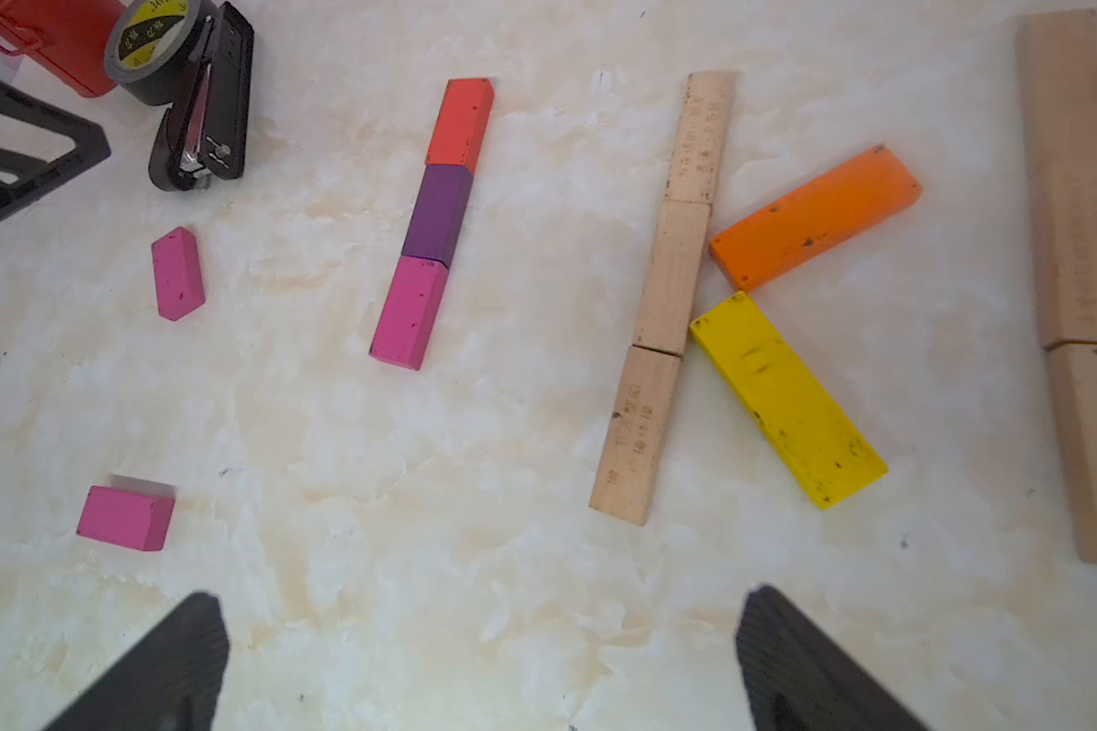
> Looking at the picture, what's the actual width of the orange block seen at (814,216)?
Approximately 3.2 cm.
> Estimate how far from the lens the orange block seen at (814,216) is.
Approximately 27.1 cm.
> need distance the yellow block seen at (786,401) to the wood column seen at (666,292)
Approximately 7.0 cm.
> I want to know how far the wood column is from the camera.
Approximately 28.3 cm.
